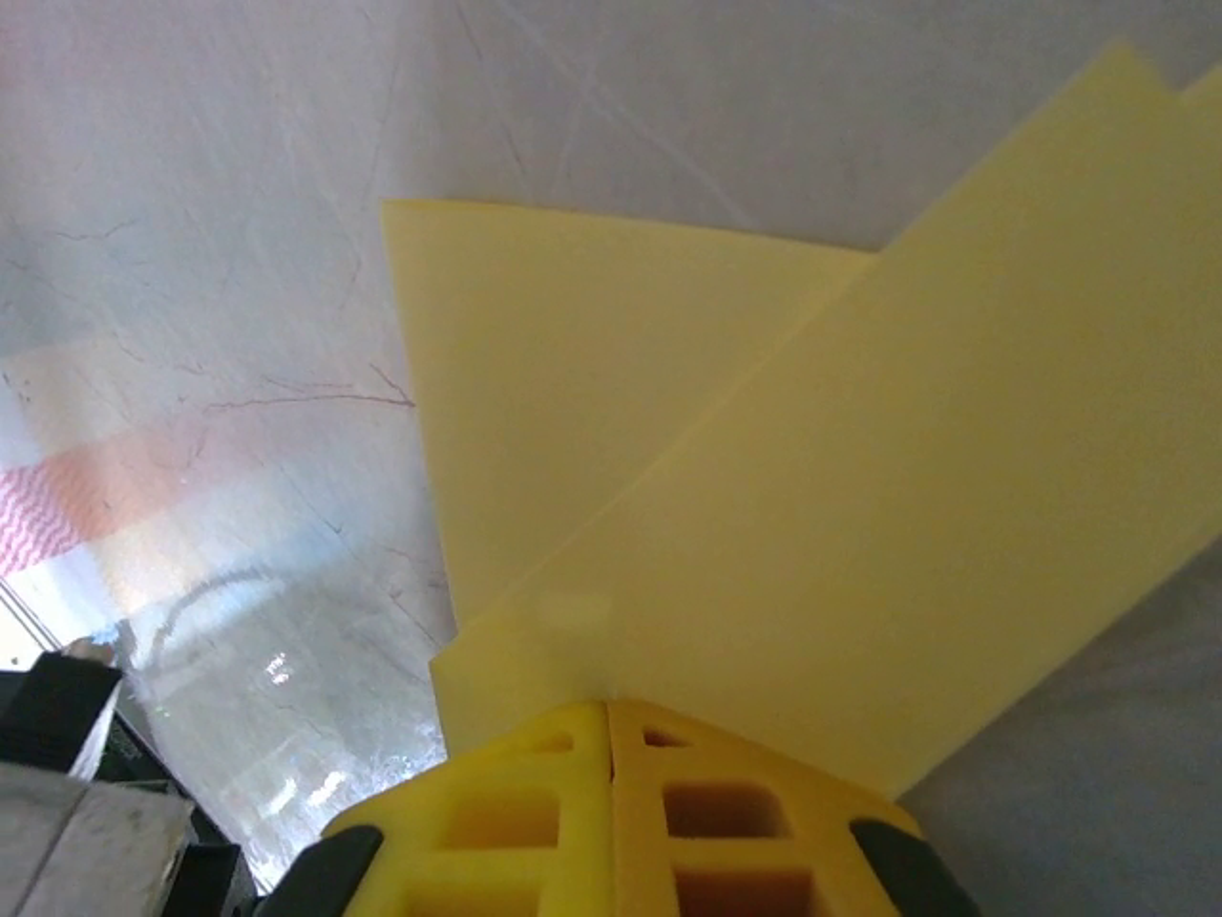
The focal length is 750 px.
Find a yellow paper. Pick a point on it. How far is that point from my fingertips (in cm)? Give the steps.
Where the fingertips would meet: at (614, 744), depth ≈ 9.3 cm
Yellow paper: at (974, 457), depth ≈ 5.2 cm
Ahead = object depth - fingertip depth = 5.2 - 9.3 = -4.1 cm
Right of the fingertips ≈ 2.4 cm
Down from the fingertips ≈ -3.5 cm
Total distance = sqrt(ahead^2 + right^2 + down^2) = sqrt((-4.1)^2 + 2.4^2 + (-3.5)^2) = 5.9 cm
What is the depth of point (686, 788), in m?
0.071
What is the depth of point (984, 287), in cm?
4.7
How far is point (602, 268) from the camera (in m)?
0.066
